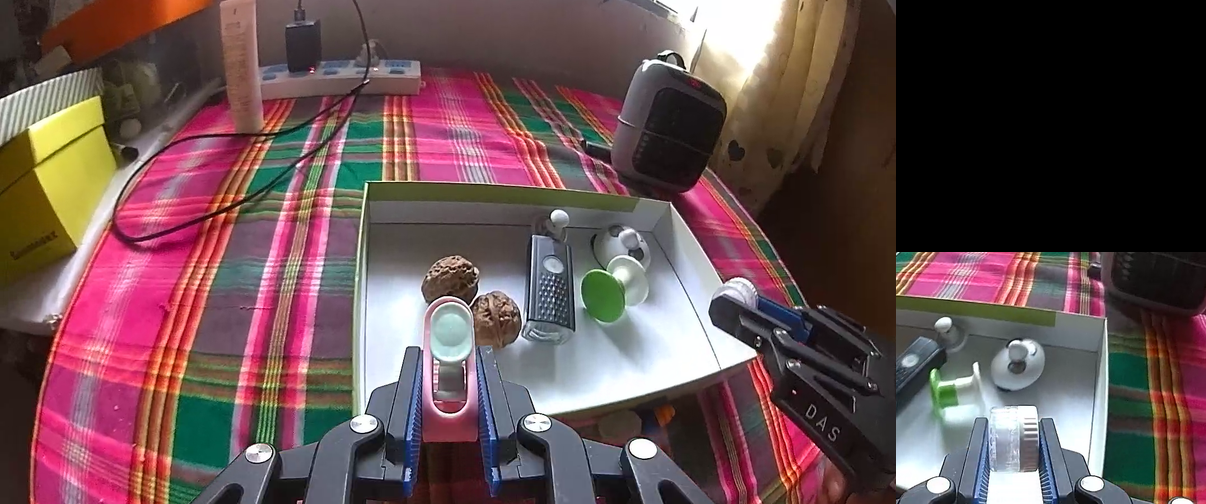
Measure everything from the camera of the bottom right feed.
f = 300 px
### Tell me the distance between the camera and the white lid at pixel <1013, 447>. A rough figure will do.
In this image, the depth of the white lid at pixel <1013, 447> is roughly 105 mm.

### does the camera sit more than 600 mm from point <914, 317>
no

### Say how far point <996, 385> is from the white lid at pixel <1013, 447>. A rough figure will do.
The estimated distance from the white lid at pixel <1013, 447> to point <996, 385> is 109 mm.

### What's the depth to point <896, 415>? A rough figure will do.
Point <896, 415> has a depth from the camera of 184 mm.

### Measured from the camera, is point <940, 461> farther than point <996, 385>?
no

